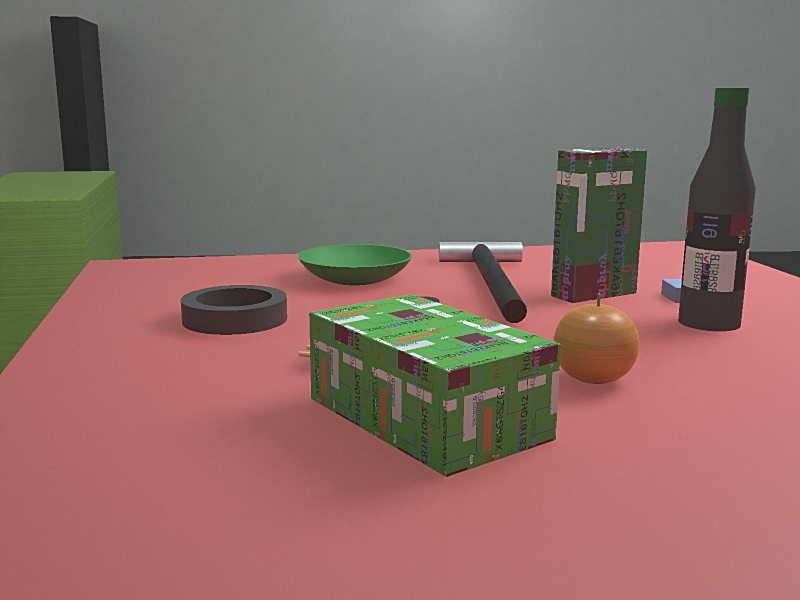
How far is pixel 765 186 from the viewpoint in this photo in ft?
14.315

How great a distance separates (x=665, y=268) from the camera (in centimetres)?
111.5

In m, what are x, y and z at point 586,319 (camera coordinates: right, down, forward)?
(0.146, 0.015, 0.668)

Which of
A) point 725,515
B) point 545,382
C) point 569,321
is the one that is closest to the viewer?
point 725,515

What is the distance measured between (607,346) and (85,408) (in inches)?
15.61

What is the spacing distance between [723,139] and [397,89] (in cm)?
345.4

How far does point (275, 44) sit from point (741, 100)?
11.583 ft

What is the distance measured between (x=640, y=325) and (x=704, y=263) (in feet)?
0.283

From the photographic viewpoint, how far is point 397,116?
13.673 ft

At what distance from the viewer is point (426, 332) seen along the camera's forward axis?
0.587 meters

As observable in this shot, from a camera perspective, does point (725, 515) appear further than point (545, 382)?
No

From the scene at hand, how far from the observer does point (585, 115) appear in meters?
4.220

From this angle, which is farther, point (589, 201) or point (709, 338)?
point (589, 201)

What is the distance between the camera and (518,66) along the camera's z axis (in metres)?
4.142

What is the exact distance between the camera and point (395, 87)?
4133mm

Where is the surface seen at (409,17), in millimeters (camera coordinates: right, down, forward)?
(45, -1340, 4056)

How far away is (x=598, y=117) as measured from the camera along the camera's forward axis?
4.226 metres
